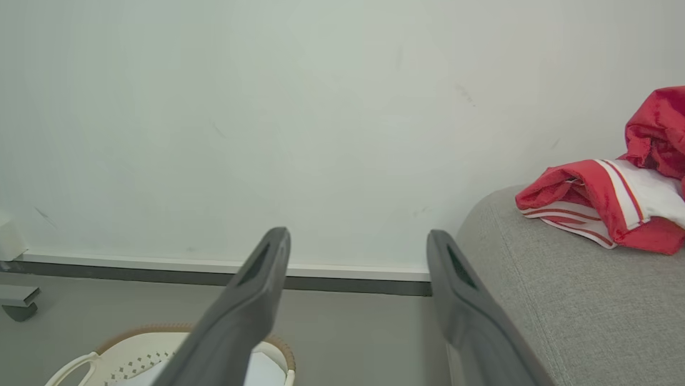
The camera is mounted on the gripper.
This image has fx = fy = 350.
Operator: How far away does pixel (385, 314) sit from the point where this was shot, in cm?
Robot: About 71.2 cm from the camera.
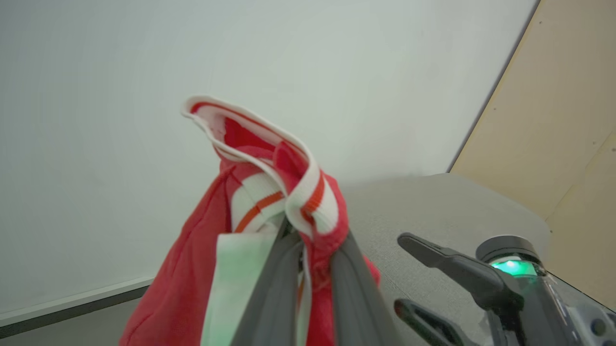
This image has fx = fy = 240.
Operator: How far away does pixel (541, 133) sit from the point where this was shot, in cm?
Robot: About 97.0 cm from the camera.
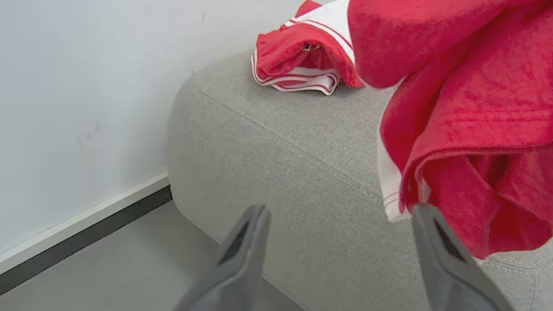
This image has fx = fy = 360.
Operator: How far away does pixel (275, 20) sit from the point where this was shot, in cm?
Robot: About 79.4 cm from the camera.
